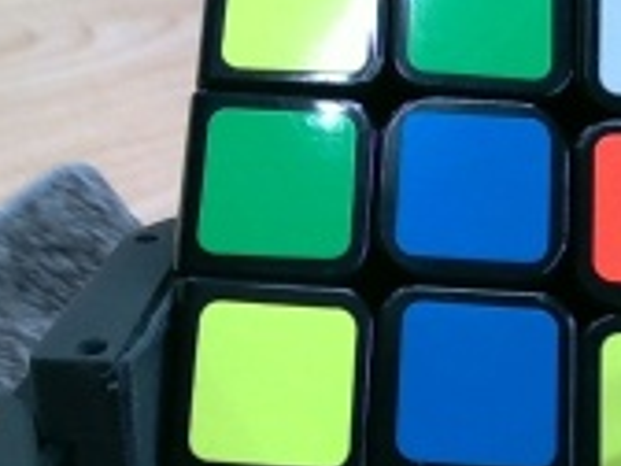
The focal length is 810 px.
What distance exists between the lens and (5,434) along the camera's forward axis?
0.234 ft

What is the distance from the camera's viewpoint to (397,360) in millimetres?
85

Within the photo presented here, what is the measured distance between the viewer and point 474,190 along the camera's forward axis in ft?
0.28

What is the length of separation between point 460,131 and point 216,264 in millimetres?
30

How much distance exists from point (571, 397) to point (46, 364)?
5.3 centimetres

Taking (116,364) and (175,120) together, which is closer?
(116,364)

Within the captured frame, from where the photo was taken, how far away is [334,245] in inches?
3.43

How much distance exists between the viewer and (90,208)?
20.5cm

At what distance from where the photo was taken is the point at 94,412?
0.07 metres

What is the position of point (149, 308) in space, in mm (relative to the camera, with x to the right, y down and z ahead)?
(-17, 8, 85)

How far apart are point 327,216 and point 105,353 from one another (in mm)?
28

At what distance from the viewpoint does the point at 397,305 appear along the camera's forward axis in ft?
0.28

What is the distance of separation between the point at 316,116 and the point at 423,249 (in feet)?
0.06

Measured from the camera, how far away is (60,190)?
0.20 m

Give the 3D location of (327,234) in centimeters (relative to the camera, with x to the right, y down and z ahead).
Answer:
(0.2, 0.0, 8.7)

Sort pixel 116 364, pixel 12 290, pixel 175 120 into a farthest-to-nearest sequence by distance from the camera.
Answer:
pixel 175 120 > pixel 12 290 > pixel 116 364

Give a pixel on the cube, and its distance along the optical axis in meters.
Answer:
(478,212), 0.087 meters

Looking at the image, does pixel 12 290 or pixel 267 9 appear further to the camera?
pixel 12 290
